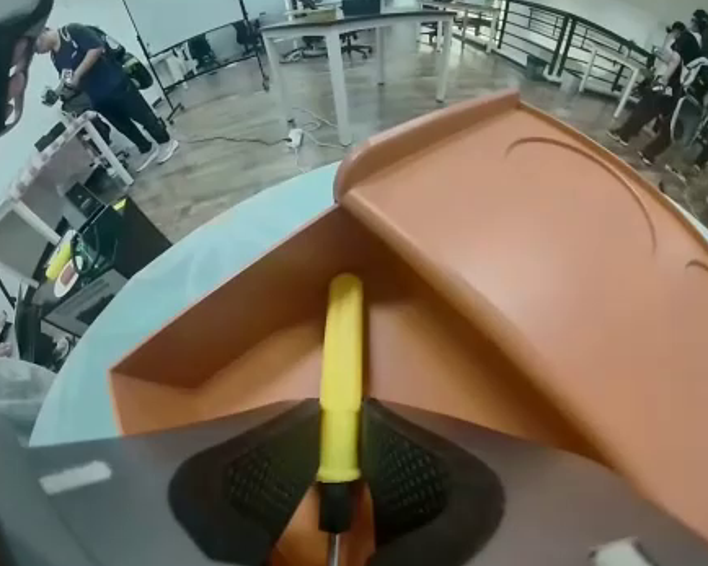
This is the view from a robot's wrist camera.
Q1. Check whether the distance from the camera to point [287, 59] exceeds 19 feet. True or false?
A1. False.

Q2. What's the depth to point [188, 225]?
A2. Around 4.0 feet.

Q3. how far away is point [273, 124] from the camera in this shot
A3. Around 5.6 feet.

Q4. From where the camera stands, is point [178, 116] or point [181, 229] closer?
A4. Point [181, 229].

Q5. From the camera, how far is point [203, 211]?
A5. Around 4.2 feet.

